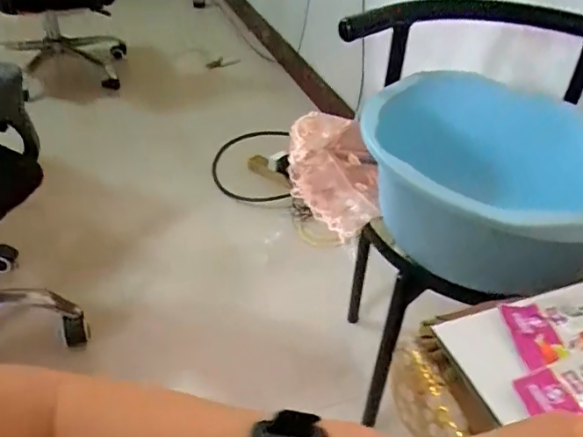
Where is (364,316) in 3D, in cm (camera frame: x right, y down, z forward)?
(15.3, 20.4, 104.6)

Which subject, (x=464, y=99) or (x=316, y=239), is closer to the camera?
(x=464, y=99)

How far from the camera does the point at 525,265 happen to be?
2.175 feet

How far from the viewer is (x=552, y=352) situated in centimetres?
38.3

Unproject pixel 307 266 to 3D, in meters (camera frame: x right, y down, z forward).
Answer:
(0.040, 0.116, 1.232)

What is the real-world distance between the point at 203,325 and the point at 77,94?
0.908 meters

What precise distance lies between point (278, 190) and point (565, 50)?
0.724 metres

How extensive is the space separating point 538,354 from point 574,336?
3.5cm

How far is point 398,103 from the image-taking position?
0.695 m

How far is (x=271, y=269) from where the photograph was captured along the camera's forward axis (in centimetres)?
119.9

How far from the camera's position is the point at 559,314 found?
412 millimetres

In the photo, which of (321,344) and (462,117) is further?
(321,344)

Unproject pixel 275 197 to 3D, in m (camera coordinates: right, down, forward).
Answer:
(-0.040, -0.053, 1.293)

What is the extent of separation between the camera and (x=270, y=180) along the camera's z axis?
52.81 inches

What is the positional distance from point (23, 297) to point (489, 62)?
1003 millimetres

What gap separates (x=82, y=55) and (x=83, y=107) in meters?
0.301

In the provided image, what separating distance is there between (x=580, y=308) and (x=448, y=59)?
72.2cm

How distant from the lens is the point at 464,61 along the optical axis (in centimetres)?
101.9

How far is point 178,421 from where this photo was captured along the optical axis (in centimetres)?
25.6

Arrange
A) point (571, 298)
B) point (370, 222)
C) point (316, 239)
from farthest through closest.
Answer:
point (316, 239) → point (370, 222) → point (571, 298)

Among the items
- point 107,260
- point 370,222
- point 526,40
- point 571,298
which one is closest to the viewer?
point 571,298

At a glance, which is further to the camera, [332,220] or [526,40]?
[526,40]

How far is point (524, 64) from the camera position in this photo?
1.047 metres
